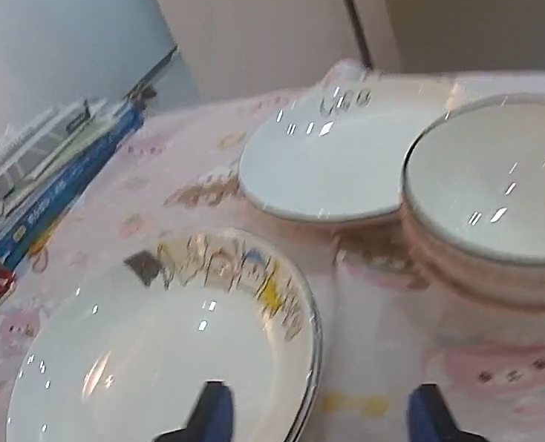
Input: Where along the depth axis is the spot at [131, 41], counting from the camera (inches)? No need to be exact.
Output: 132 in from the camera.
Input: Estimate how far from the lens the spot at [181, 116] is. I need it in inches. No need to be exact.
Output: It's about 23 in away.
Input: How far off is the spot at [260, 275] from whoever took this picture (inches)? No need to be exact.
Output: That's 10 in.
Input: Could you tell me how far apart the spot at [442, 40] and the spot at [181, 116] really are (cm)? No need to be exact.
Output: Roughly 87 cm.
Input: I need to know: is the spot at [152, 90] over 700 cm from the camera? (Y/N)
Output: N
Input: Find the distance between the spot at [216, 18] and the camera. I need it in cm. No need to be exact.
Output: That's 173 cm.
